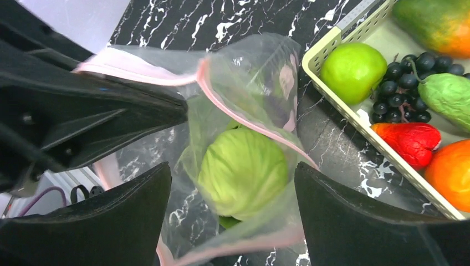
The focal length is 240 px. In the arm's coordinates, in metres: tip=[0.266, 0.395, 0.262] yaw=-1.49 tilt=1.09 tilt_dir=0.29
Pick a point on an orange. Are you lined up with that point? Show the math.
Orange: pixel (448, 170)
Spot straight below the gripper: (290, 173)
Error right in the picture ≈ 0.175 m
Error up in the picture ≈ -0.001 m
Picture right, in the arm's axes = (cos(yaw), sin(yaw)) = (cos(-1.49), sin(-1.49)) = (0.081, -0.997)
Picture up, in the arm's axes = (-sin(yaw), cos(yaw)) = (0.997, 0.081)
Move = error right × picture right + error up × picture up = 0.175 × (0.081, -0.997) + (-0.001) × (0.997, 0.081) = (0.013, -0.175) m
Goal = tip + move = (0.266, 0.395) + (0.013, -0.175) = (0.279, 0.220) m
Distance to move = √(0.013² + (-0.175)²) = 0.175 m
Lined up (within 0.02 m)? 0.175 ≥ 0.02, so no
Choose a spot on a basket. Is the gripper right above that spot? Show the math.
Basket: pixel (377, 32)
Spot straight below the gripper: (290, 173)
Error right in the picture ≈ 0.139 m
Error up in the picture ≈ 0.201 m
Picture right, in the arm's axes = (cos(yaw), sin(yaw)) = (cos(-1.49), sin(-1.49)) = (0.081, -0.997)
Picture up, in the arm's axes = (-sin(yaw), cos(yaw)) = (0.997, 0.081)
Move = error right × picture right + error up × picture up = 0.139 × (0.081, -0.997) + 0.201 × (0.997, 0.081) = (0.212, -0.122) m
Goal = tip + move = (0.266, 0.395) + (0.212, -0.122) = (0.478, 0.273) m
Distance to move = √(0.212² + (-0.122)²) = 0.245 m
Lined up (within 0.02 m)? 0.245 ≥ 0.02, so no
